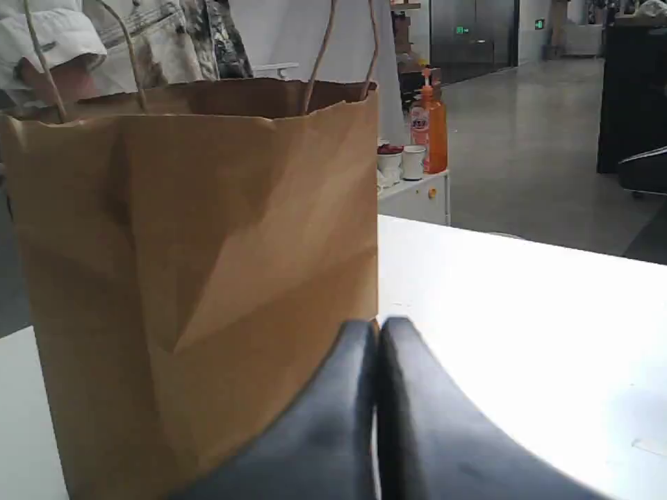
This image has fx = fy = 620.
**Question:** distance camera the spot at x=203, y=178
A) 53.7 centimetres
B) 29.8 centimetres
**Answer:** B) 29.8 centimetres

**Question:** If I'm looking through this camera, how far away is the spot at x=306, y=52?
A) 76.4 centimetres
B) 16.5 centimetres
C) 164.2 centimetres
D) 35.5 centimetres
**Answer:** C) 164.2 centimetres

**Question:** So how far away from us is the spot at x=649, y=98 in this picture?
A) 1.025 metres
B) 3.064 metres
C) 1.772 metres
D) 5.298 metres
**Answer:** B) 3.064 metres

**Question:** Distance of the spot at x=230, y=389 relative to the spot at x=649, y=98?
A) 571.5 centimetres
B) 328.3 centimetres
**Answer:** B) 328.3 centimetres

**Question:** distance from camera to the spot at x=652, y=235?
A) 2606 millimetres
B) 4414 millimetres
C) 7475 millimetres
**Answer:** A) 2606 millimetres

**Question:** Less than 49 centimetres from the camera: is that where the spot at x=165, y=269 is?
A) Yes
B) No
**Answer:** A) Yes

